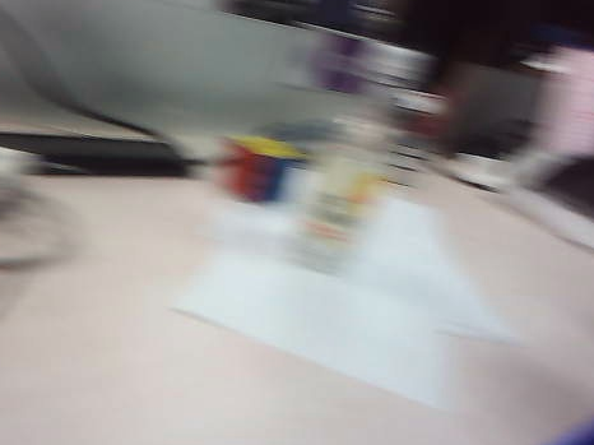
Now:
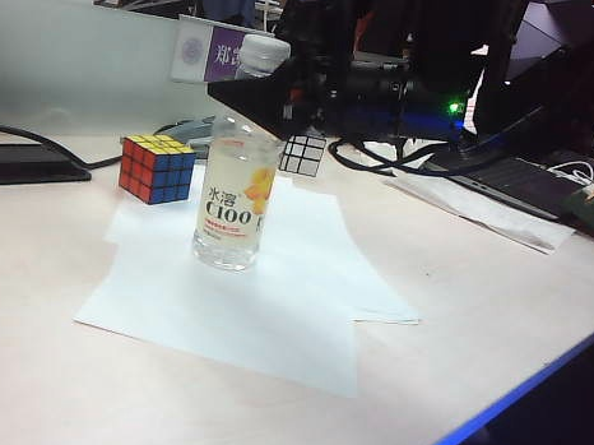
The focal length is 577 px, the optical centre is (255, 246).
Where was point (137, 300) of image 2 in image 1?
[232, 293]
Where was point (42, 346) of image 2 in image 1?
[145, 327]
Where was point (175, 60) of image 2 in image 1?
[287, 66]
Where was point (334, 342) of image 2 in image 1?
[423, 354]
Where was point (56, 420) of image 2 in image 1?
[155, 395]
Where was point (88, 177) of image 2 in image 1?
[197, 174]
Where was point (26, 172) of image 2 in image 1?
[137, 166]
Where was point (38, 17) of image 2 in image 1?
[159, 21]
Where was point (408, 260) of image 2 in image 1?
[507, 279]
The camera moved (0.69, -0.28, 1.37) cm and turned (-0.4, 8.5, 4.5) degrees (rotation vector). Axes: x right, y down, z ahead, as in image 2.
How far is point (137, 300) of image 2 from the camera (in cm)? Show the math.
Match in image 1: (232, 293)
Lens distortion: small
Corrected for the turn = (232, 293) rotated by (0.4, -8.5, -4.5) degrees = (149, 295)
Parallax in x = 149 - 137 = 12 px
Pixels from centre = 149 - 255 = -106 px
Depth = (focal length × move right - pixels from centre × move ahead) / parallax = (577 × 0.69 - (-106) × 1.37) / 12 = (398.13 - (-145.22)) / 12 = 543.35 / 12 = 45.3 cm
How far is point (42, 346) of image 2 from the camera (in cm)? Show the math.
Match in image 1: (145, 327)
Lens distortion: small
Corrected for the turn = (145, 327) rotated by (0.4, -8.5, -4.5) degrees = (60, 338)
Parallax in x = 60 - 42 = 18 px
Pixels from centre = 60 - 255 = -195 px
Depth = (focal length × move right - pixels from centre × move ahead) / parallax = (577 × 0.69 - (-195) × 1.37) / 18 = (398.13 - (-267.15)) / 18 = 665.28 / 18 = 37.0 cm
